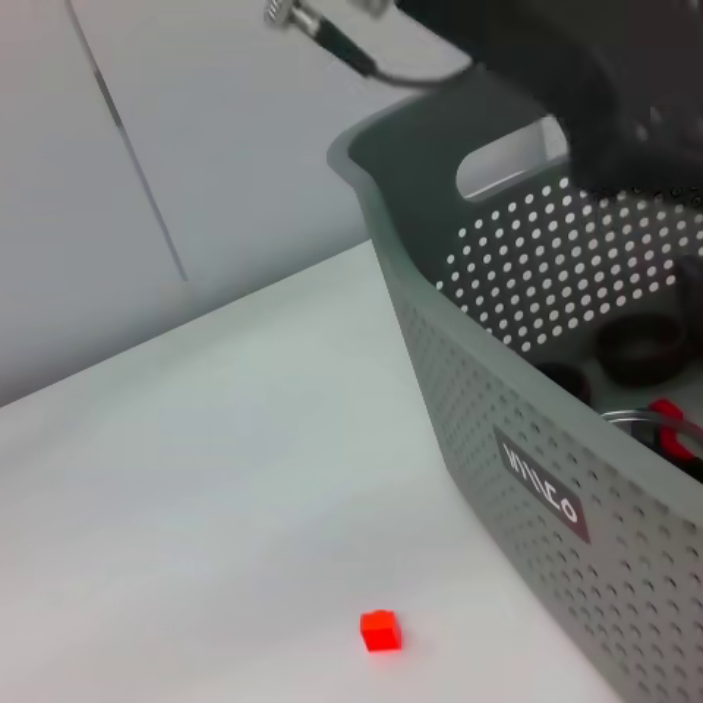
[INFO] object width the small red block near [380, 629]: 1.7 cm
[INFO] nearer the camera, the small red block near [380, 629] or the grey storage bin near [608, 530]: the grey storage bin
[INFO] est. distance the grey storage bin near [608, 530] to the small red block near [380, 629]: 15.3 cm
